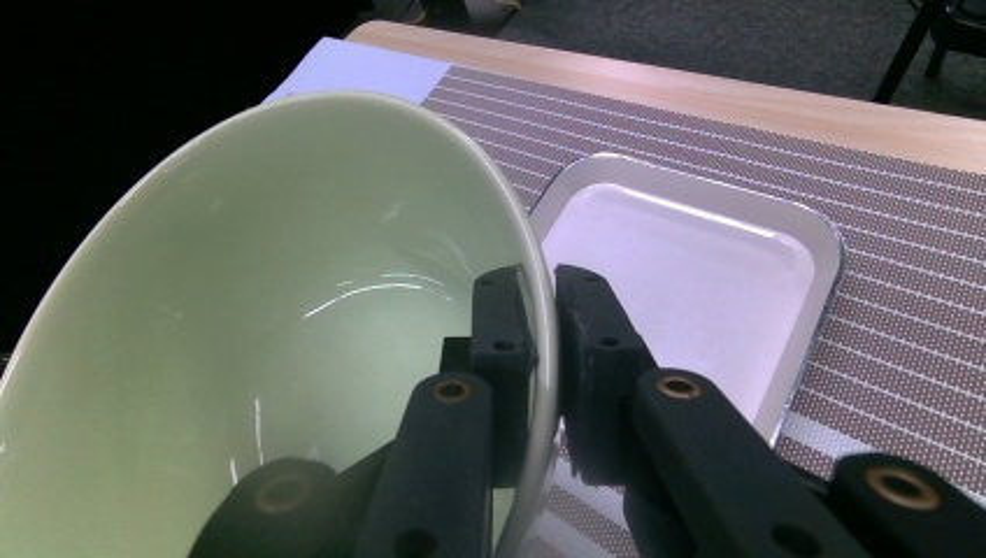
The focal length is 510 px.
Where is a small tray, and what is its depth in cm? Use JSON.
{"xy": [717, 256], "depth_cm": 26.2}
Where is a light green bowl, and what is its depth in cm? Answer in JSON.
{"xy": [259, 298], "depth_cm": 18.5}
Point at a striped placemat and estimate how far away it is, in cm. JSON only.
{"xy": [891, 391], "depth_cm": 21.1}
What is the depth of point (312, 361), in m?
0.186
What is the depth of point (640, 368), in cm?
7.7
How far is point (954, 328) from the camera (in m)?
0.217
